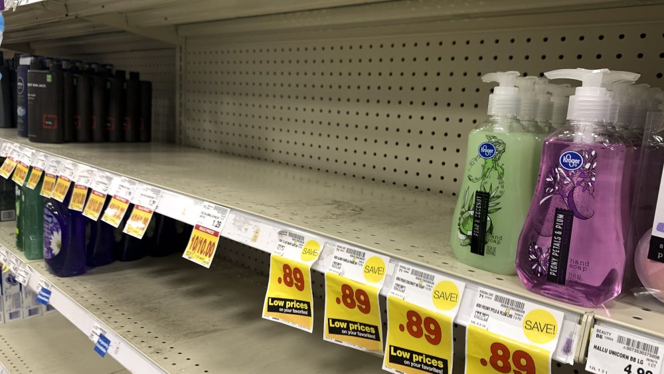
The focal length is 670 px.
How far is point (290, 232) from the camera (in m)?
0.729
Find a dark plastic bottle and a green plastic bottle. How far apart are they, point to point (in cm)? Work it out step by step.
Dark plastic bottle: pixel (64, 238), depth ≈ 129.4 cm
Green plastic bottle: pixel (496, 183), depth ≈ 59.9 cm
Difference across the image ≈ 67.7 cm
Depth difference = 129.4 − 59.9 = 69.5 cm
Total distance = √(difference across the image² + depth difference²) = √(67.7² + 69.5²) = 97.0 cm
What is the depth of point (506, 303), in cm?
55.3
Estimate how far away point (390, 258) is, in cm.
63.4
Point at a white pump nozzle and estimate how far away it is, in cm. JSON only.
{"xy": [585, 94], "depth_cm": 54.0}
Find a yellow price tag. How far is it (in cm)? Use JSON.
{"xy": [292, 281], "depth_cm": 72.7}
